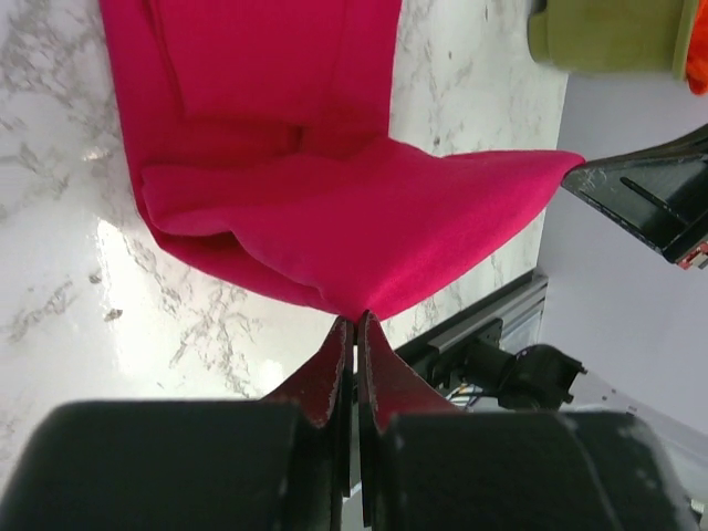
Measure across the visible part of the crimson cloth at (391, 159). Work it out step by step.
Physical size ≈ 27.8 cm
Edge pixels: (127, 159), (581, 159)
Apparent size = 581 - 127 = 454 px
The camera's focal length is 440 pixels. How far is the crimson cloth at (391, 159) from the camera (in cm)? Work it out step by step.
Depth = focal length × physical size / apparent size = 440 × 27.8 / 454 = 26.9 cm
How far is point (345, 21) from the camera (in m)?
0.322
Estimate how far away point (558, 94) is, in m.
0.656
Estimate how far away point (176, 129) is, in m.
0.252
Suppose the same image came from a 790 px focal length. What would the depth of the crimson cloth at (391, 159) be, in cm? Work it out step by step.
Depth = focal length × physical size / apparent size = 790 × 27.8 / 454 = 48.4 cm
